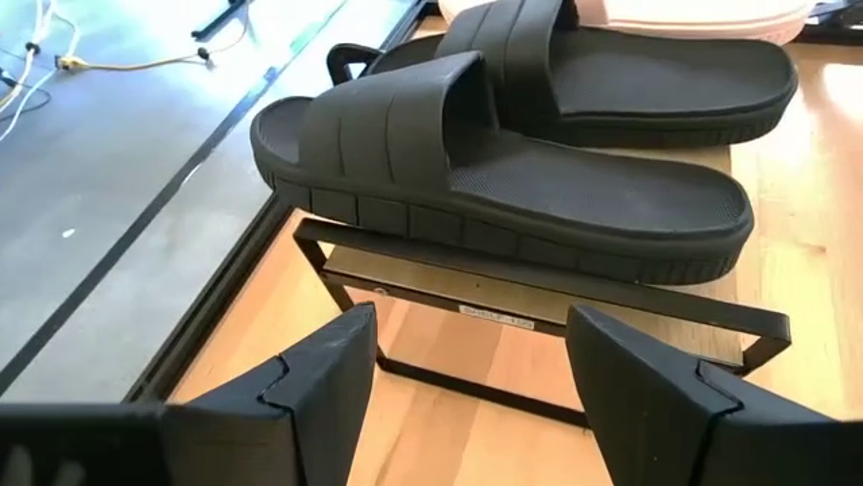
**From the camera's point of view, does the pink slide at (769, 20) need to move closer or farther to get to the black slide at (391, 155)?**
closer

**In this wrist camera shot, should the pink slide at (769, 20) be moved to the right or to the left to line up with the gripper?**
left

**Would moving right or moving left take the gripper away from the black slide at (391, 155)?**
right

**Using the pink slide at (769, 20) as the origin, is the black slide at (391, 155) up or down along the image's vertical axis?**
down

